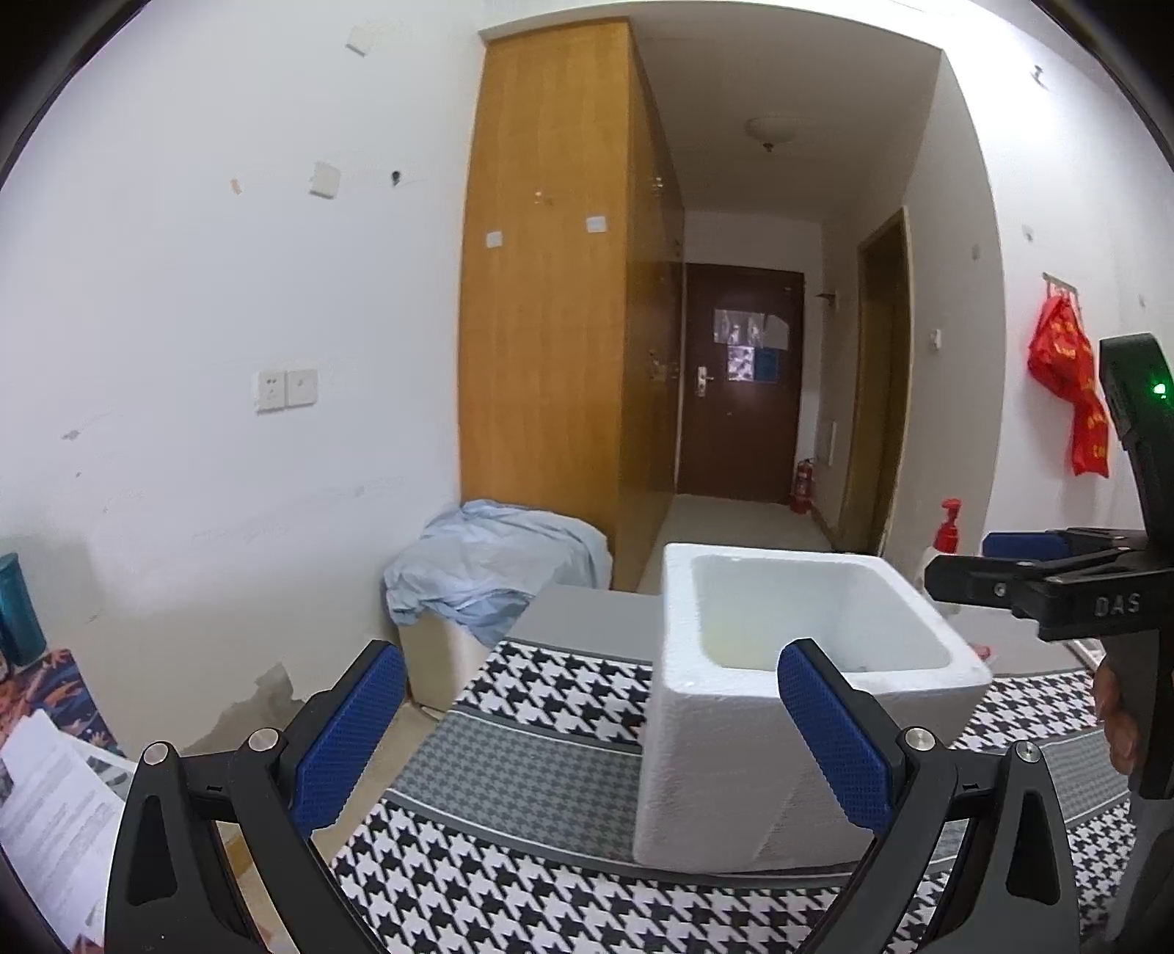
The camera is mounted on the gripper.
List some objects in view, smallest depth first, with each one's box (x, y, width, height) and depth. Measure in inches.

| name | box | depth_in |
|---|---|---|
| white foam box | [633, 545, 358, 328] | 7.1 |
| white wall socket | [310, 161, 30, 39] | 28.7 |
| white wall socket | [255, 371, 32, 41] | 30.2 |
| white wall socket | [286, 368, 32, 39] | 33.7 |
| light blue cloth | [384, 500, 228, 147] | 47.8 |
| wooden wardrobe | [459, 20, 225, 570] | 52.2 |
| brown door | [838, 214, 73, 341] | 91.3 |
| white paper sheet | [761, 315, 28, 36] | 132.9 |
| red fire extinguisher | [790, 459, 24, 55] | 136.8 |
| brown door | [677, 264, 126, 238] | 143.2 |

